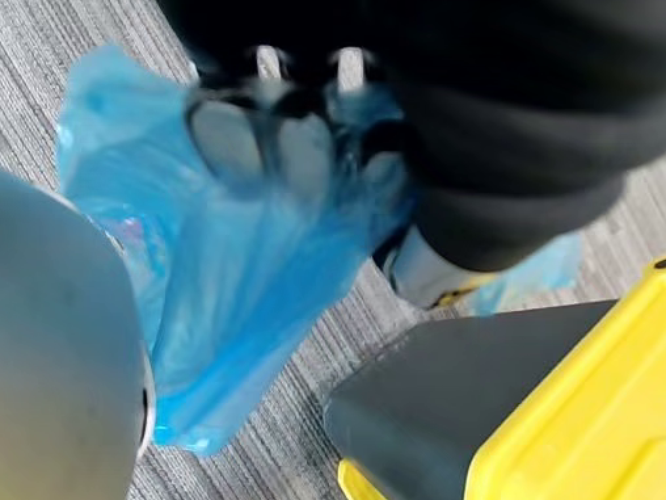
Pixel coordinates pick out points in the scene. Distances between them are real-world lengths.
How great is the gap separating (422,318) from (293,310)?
1.974 ft

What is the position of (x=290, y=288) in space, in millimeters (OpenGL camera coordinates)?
(-12, -11, -113)

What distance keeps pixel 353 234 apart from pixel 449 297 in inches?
1.19

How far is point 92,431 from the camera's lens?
0.064 metres

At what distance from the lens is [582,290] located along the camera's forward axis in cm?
83.1

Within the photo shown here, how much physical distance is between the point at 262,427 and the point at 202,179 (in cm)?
54.4

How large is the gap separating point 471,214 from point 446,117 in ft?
0.060

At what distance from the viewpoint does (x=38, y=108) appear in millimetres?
535

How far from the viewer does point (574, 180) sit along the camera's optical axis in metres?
0.056

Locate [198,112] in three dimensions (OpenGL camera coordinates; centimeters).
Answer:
(-3.0, 3.1, -9.2)

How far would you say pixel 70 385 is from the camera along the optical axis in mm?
63

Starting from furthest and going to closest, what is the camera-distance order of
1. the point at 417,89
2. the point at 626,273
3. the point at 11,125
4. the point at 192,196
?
the point at 626,273
the point at 11,125
the point at 192,196
the point at 417,89

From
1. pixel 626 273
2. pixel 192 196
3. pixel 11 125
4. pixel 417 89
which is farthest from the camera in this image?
pixel 626 273

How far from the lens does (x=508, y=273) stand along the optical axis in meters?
0.098

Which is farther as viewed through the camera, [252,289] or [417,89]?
[252,289]

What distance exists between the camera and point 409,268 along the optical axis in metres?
0.098

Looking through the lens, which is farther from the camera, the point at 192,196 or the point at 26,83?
the point at 26,83

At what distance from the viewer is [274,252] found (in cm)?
10.6

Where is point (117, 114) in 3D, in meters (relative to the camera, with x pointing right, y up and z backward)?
(-0.051, 0.032, -0.099)

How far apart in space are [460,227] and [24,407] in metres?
0.073

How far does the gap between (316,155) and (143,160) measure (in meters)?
0.043

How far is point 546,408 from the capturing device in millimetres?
256

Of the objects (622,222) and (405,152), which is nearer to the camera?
(405,152)
